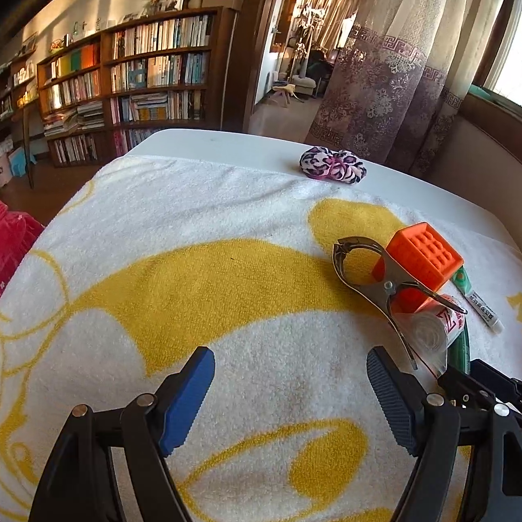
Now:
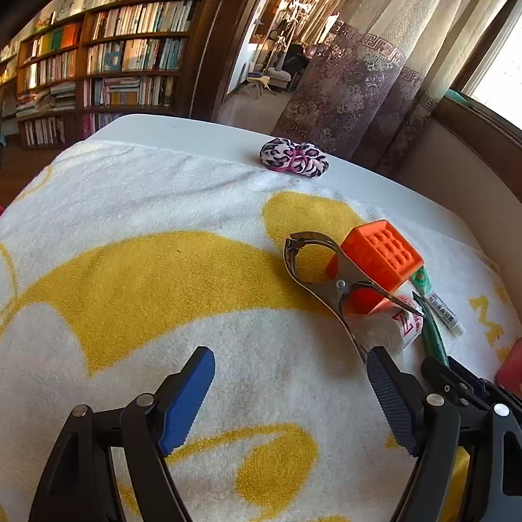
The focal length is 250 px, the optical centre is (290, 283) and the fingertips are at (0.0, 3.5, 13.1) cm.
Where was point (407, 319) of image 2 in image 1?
[450, 317]
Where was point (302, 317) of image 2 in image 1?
[352, 317]
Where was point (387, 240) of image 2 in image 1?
[429, 241]
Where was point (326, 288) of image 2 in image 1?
[374, 289]
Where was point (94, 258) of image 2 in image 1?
[148, 266]
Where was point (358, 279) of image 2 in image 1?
[404, 280]
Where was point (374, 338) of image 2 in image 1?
[421, 335]
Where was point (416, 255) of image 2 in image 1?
[456, 255]
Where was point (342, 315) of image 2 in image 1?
[390, 315]
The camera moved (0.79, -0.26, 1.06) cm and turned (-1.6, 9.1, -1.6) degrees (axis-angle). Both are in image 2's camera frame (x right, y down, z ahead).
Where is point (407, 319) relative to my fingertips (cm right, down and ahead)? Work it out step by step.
In image 1: (450, 317)
Lens distortion: too large to triangulate
Depth ≈ 16.3 cm
Right of the camera ≈ 8.3 cm
Down from the camera ≈ 2.6 cm
Offset = (right, down, depth) - fingertips = (8.3, 2.6, 16.3) - (0.0, 3.5, 13.1) = (8.3, -0.9, 3.2) cm
Between the fingers? no
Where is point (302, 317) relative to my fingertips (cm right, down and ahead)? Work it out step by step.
In image 1: (352, 317)
Lens distortion: small
With the camera's turn undone = (352, 317) rotated by (1.6, -9.1, 1.6) degrees = (310, 310)
Disparity in x = 310 - 302 = 8 px, too small to triangulate
Depth ≈ 17.9 cm
Right of the camera = (x - centre x) · depth / focal length = (302 - 290) · 17.9 / 250 = 0.9 cm
Down from the camera = (y - centre y) · depth / focal length = (317 - 283) · 17.9 / 250 = 2.4 cm
Offset = (right, down, depth) - fingertips = (0.9, 2.4, 17.9) - (0.0, 3.5, 13.1) = (0.9, -1.1, 4.8) cm
Between the fingers? no
